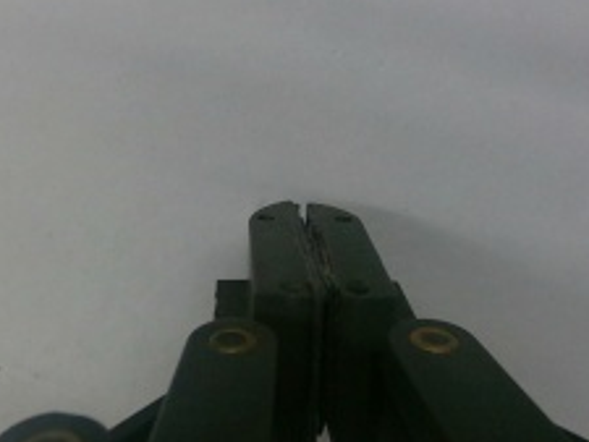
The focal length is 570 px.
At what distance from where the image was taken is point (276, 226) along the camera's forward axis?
0.309ft

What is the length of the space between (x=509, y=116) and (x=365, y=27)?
1.43 inches

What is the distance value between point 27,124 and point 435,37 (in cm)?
9.1

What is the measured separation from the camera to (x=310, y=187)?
120 mm

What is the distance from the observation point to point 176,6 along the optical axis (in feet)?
0.415

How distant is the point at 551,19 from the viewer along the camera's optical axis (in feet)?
0.419

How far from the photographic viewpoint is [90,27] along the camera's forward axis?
0.411ft

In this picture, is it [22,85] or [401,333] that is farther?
[22,85]

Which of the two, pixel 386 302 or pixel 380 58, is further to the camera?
pixel 380 58

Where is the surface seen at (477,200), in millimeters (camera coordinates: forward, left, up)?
(120, -37, 4)

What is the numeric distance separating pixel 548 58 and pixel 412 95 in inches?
1.20

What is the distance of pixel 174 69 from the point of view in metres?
0.124

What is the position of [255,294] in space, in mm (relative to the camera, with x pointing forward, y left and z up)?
(77, 5, -10)

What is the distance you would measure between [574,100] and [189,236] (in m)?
0.086

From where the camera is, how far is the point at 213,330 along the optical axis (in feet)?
0.243

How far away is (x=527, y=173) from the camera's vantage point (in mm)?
121

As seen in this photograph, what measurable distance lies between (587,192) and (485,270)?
27 millimetres

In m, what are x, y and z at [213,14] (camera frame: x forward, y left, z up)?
(0.126, 0.018, 0.046)

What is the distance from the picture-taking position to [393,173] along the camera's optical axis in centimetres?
12.1

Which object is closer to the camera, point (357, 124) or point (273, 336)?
point (273, 336)
